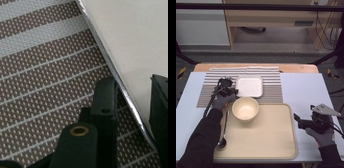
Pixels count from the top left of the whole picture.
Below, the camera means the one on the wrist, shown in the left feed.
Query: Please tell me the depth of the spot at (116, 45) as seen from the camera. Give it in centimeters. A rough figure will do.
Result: 13 cm
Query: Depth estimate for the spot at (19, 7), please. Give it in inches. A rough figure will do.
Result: 5 in
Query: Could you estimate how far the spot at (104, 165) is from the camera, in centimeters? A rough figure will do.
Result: 7 cm
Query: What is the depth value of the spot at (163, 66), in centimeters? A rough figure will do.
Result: 12 cm
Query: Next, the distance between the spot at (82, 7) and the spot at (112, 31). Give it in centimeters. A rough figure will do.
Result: 2 cm
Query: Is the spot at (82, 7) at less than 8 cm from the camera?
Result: no
